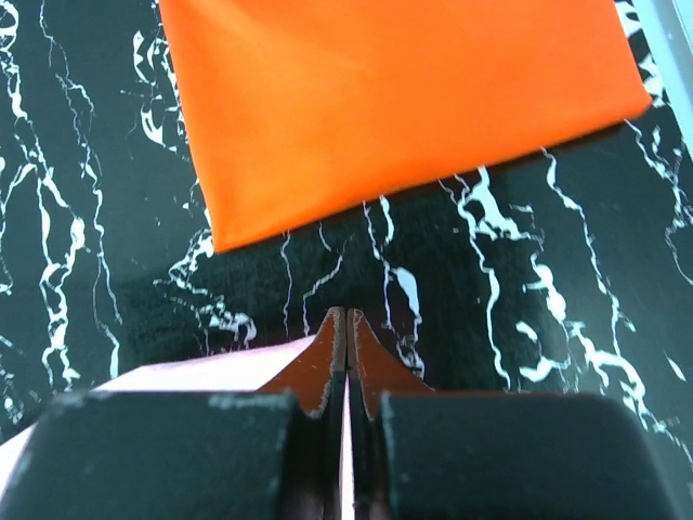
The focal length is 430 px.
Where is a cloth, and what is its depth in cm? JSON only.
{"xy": [326, 105], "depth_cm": 22.3}
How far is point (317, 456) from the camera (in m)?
0.05
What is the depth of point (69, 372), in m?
0.28
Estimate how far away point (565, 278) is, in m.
0.21
